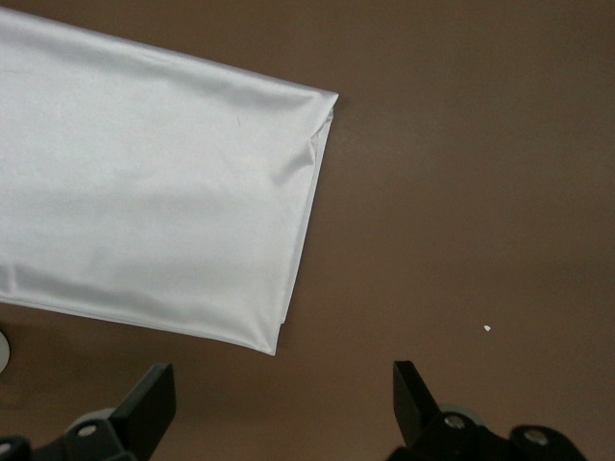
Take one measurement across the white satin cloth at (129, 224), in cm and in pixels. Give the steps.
Real size ≈ 35.0 cm
Endpoints: (107, 320), (169, 51)
Size in the image = √((169 - 107)² + (320 - 51)²) = 276 px
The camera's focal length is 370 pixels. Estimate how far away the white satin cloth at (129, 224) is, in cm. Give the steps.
Depth = focal length · real size / size in the image = 370 · 35.0 / 276 = 46.9 cm
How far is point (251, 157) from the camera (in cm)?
47.0
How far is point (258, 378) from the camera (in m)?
0.523
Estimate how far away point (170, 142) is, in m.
0.463
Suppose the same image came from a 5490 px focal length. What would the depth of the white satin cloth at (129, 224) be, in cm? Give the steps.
Depth = focal length · real size / size in the image = 5490 · 35.0 / 276 = 696.2 cm
